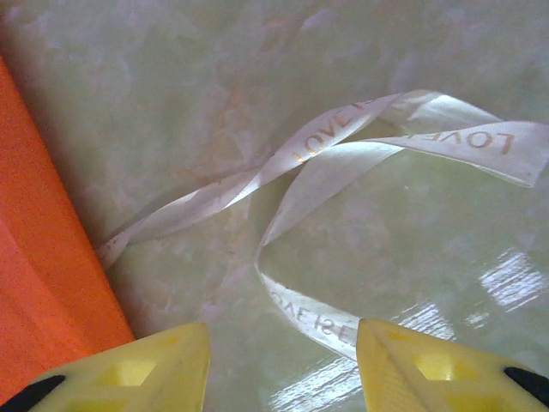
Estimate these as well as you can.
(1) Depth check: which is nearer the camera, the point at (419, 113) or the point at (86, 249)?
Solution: the point at (419, 113)
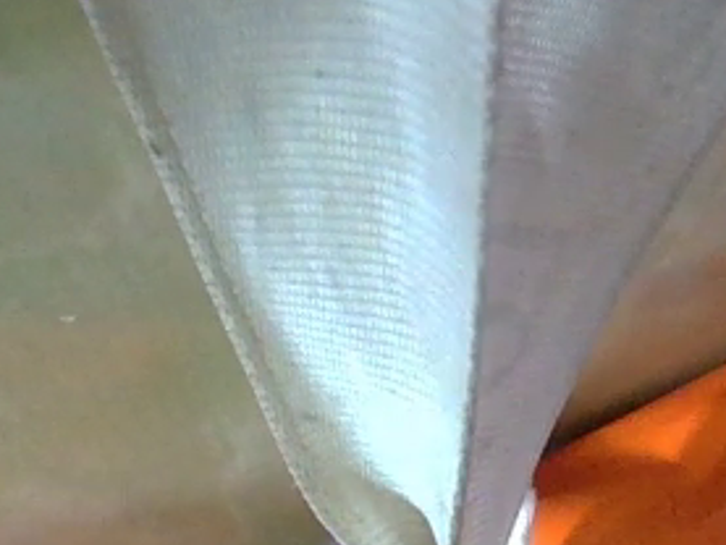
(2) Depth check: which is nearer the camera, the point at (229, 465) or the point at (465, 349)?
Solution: the point at (465, 349)
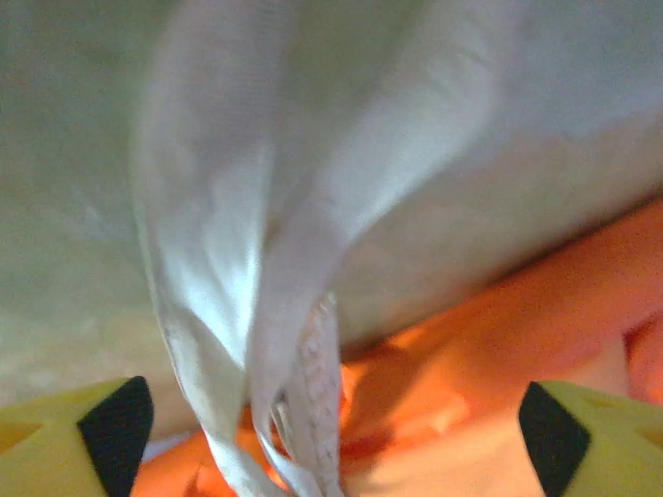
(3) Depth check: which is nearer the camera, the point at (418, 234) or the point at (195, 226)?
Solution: the point at (195, 226)
